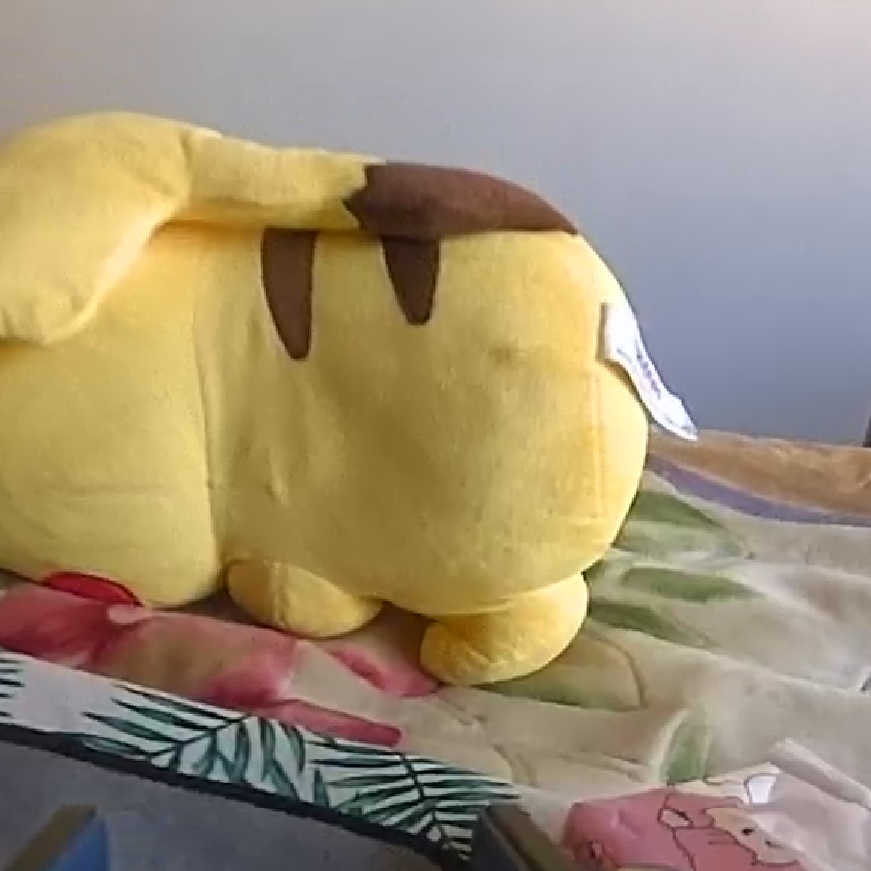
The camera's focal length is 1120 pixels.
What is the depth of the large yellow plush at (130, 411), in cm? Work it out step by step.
Physical size ≈ 21.9 cm
Edge pixels: (104, 579), (175, 122)
Size in pixels = sqrt((175 - 104)^2 + (579 - 122)^2) = 462 px
Depth = focal length * physical size / size in pixels = 1120 * 21.9 / 462 = 53.1 cm
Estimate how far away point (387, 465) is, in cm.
47.9
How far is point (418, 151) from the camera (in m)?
1.420
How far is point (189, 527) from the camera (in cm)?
51.2
